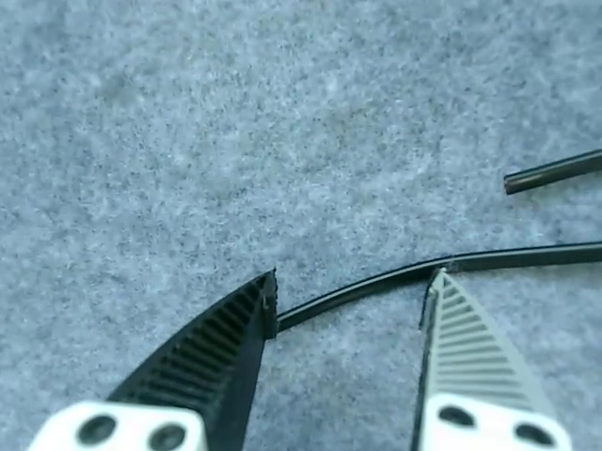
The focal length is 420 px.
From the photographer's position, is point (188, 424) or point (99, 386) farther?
point (99, 386)

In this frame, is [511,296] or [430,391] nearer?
[430,391]

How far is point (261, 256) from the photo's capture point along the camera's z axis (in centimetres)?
14.0

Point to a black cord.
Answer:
[527, 256]

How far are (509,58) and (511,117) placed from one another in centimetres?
1.6

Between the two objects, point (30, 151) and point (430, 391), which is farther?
point (30, 151)

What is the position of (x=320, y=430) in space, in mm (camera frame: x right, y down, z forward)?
(6, 69, 145)

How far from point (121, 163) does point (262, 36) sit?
62mm

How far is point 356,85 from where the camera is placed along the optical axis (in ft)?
0.414

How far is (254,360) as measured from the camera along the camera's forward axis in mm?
111

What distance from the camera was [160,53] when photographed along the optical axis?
13.5 cm

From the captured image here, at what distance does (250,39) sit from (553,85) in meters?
0.087

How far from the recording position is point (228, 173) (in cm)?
13.8

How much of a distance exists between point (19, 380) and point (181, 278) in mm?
83

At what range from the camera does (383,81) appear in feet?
0.409

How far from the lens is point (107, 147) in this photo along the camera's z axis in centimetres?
14.3

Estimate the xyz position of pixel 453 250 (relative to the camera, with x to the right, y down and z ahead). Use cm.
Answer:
(4.6, 0.7, 12.8)

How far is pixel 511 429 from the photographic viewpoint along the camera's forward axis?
0.072 meters
